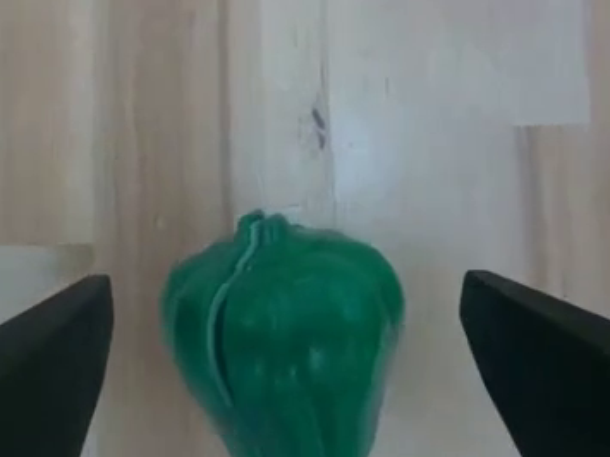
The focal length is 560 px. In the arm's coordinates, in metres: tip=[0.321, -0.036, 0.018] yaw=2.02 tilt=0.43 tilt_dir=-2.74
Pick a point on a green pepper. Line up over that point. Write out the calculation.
Green pepper: at (280, 303)
Spot straight below the gripper: (289, 292)
Error right in the image ≈ -0.003 m
Error up in the image ≈ -0.001 m
Image right, in the arm's axes = (cos(yaw), sin(yaw)) = (cos(2.02), sin(2.02)) = (-0.434, 0.901)
Image up, in the arm's axes = (-sin(yaw), cos(yaw)) = (-0.901, -0.434)
Move = error right × image right + error up × image up = -0.003 × (-0.434, 0.901) + (-0.001) × (-0.901, -0.434) = (0.002, -0.002) m
Target = tip + move = (0.321, -0.036) + (0.002, -0.002) = (0.323, -0.038) m
Length of the move = √(0.002² + (-0.002)²) = 0.003 m
Lined up before moving (within 0.02 m)? 0.003 < 0.02, so yes
